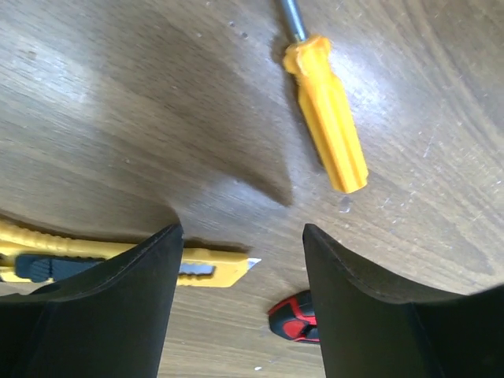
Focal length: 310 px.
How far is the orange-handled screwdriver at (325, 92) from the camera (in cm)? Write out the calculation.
True size: about 1.7 cm
Edges: (298, 101), (343, 87)
Size in the image = sqrt((343 - 298)^2 + (101 - 87)^2) = 47 px
Depth = focal length * true size / size in the image = 310 * 1.7 / 47 = 11.2 cm
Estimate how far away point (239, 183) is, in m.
0.14
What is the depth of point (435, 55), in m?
0.13
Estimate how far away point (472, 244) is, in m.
0.22
